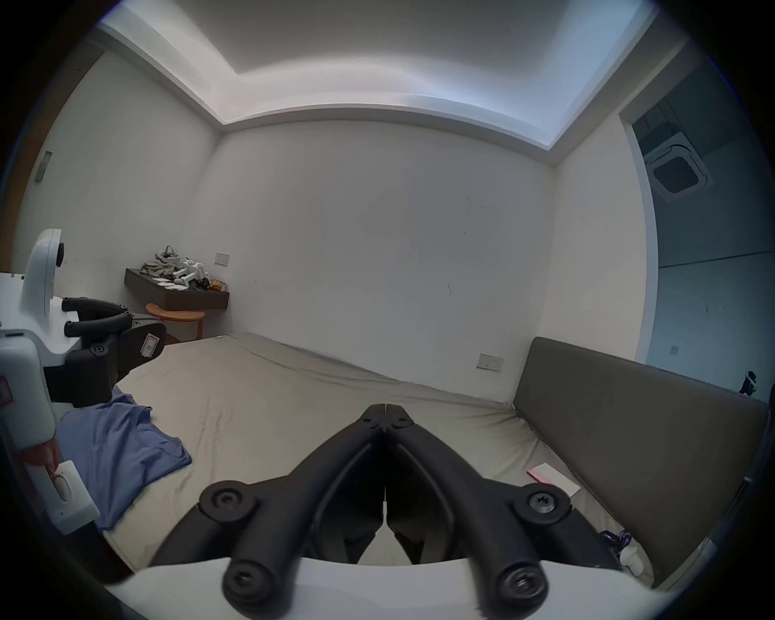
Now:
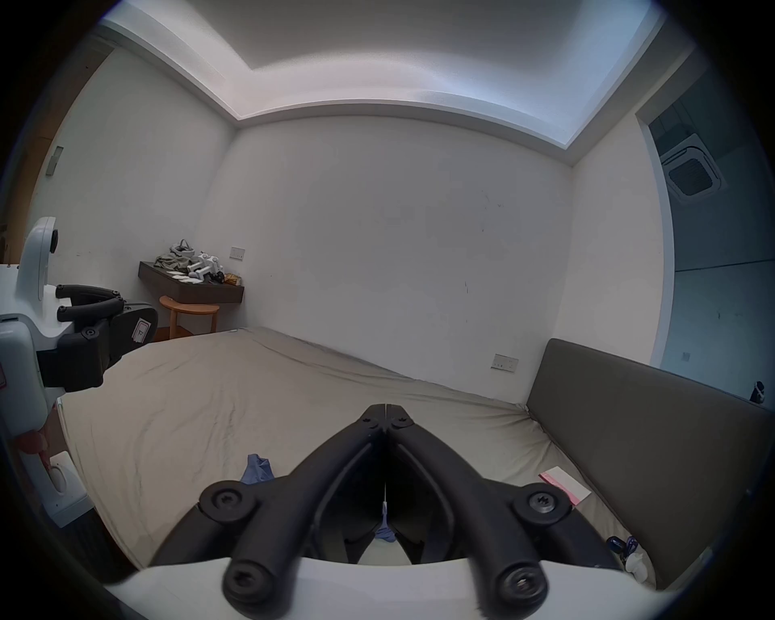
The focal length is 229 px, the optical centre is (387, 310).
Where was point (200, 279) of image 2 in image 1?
[185, 285]
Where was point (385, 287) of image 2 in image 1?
[369, 290]
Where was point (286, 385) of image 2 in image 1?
[273, 390]
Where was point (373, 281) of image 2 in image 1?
[357, 284]
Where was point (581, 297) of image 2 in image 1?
[564, 296]
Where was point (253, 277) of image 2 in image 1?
[238, 283]
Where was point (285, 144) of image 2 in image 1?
[270, 149]
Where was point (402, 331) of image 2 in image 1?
[387, 334]
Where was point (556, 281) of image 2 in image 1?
[540, 281]
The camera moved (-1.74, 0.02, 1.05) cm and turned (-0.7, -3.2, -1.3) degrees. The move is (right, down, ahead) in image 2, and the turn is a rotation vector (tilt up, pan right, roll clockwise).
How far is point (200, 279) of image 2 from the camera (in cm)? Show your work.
Same point in image 1: (185, 285)
Lens distortion: too large to triangulate
Depth ≈ 123.0 cm
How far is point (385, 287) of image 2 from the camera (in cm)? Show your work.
Same point in image 1: (369, 290)
Lens distortion: small
With the camera's turn undone = (369, 290) rotated by (0.7, 3.2, 1.3) degrees = (382, 287)
Parallax in x = 382 − 385 = -3 px, too small to triangulate
Depth ≈ 143.6 cm
